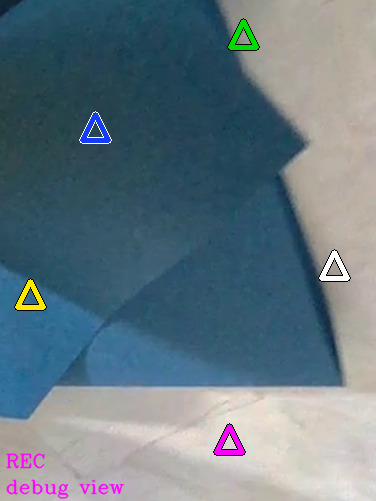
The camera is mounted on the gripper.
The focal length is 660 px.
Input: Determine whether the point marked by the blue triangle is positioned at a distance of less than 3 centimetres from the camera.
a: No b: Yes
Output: a
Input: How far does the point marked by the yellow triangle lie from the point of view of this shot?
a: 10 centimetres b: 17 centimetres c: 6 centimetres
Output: a
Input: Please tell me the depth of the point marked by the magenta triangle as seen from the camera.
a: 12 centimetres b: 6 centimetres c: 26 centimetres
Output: a
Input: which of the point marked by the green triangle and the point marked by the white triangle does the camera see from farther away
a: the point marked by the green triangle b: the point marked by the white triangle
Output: b
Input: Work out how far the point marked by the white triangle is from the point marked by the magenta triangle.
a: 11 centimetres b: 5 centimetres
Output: b
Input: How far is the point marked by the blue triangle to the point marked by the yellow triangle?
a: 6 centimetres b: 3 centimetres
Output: b
